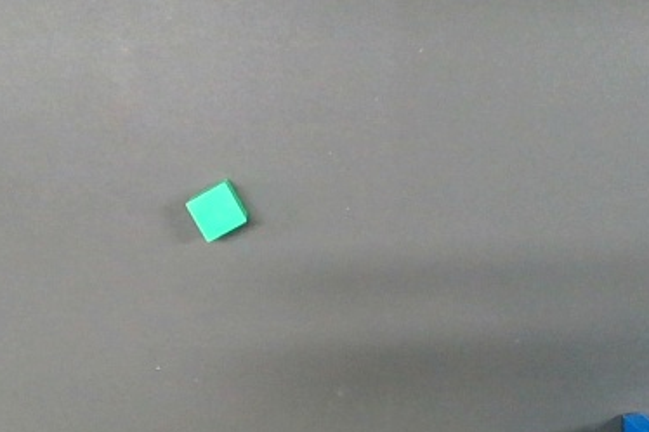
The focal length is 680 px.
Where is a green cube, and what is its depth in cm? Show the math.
Position in the image: (216, 209)
Edge pixels: (195, 222), (240, 200)
Apparent span = √((240 - 195)² + (222 - 200)²) = 50 px
True span ≈ 4.0 cm
Depth = focal length · true span / apparent span = 680 · 4.0 / 50 = 54.4 cm
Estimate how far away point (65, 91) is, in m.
0.54
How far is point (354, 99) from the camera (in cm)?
53.7
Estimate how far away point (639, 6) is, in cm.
52.0
